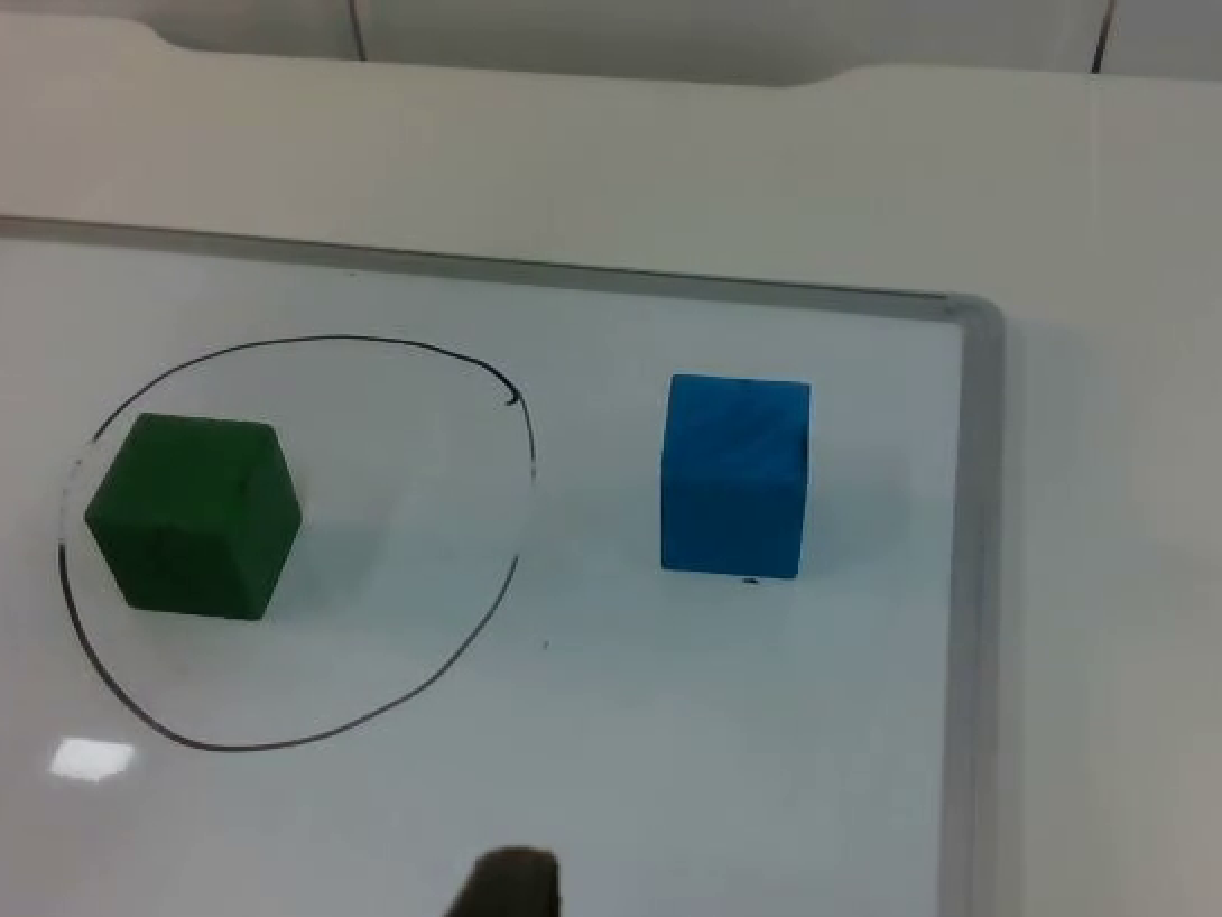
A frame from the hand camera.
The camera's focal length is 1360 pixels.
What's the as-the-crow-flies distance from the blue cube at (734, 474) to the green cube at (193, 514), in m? I get 0.175 metres.
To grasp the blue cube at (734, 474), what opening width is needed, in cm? Roughly 4.8 centimetres.
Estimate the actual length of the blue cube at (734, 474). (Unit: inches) 2.7 inches, roughly.
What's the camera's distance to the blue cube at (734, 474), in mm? Approximately 444 millimetres.
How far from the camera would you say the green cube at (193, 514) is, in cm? 44.2 centimetres or so.
